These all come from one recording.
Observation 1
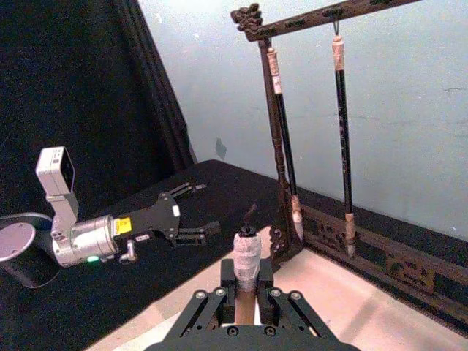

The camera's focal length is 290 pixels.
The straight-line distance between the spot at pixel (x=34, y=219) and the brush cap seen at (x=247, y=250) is 40.3 cm.
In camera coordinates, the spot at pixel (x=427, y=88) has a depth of 37.1 cm.
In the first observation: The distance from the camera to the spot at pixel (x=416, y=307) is 33.9 cm.
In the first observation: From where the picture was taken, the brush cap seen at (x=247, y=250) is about 13.5 cm away.
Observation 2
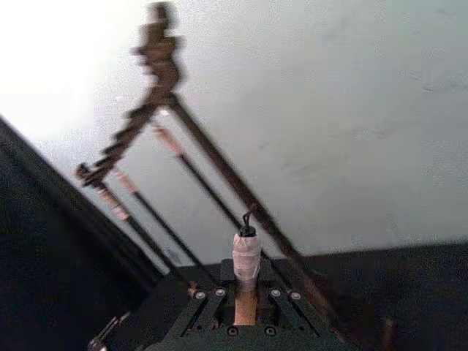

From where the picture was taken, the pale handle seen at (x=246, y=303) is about 15.0 cm away.
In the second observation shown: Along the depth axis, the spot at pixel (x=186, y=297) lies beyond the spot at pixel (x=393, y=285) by 37.8 cm.
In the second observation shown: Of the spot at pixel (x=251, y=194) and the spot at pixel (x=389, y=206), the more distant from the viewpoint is the spot at pixel (x=389, y=206).
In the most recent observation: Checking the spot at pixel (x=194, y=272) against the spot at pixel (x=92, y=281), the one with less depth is the spot at pixel (x=194, y=272).
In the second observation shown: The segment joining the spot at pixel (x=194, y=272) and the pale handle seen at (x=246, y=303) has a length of 72.2 cm.
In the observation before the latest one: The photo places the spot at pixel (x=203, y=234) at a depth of 39.7 cm.
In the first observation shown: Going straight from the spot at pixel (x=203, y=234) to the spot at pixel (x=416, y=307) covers 27.6 cm.
